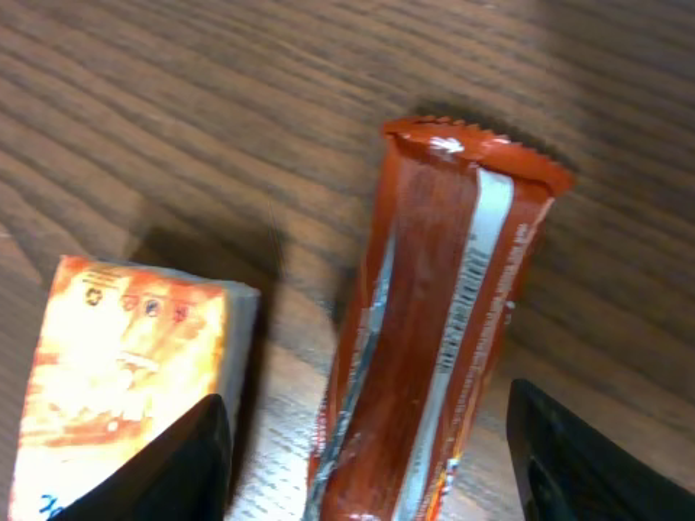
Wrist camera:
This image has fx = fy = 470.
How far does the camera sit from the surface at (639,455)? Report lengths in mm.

122mm

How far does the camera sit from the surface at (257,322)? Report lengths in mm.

146mm

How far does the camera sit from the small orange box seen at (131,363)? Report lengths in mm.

117mm

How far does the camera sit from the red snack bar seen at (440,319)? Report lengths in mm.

109mm

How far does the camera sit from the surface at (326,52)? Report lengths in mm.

149mm

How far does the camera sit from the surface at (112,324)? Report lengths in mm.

119mm

